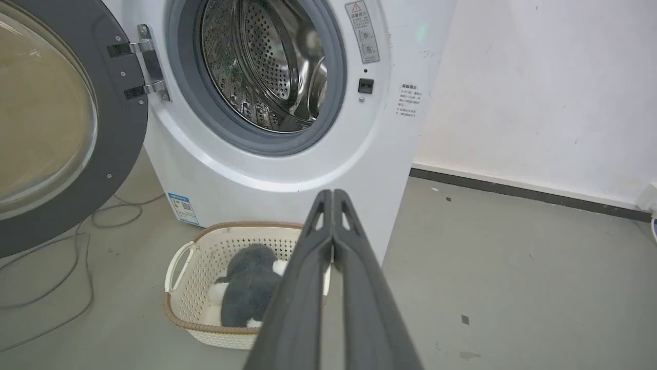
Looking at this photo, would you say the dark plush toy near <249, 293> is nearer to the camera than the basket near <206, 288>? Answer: yes
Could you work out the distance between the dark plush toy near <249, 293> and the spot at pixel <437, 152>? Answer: 794 mm
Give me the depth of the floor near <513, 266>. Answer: 703 mm
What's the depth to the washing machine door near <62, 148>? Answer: 356 mm
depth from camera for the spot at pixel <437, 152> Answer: 939 mm
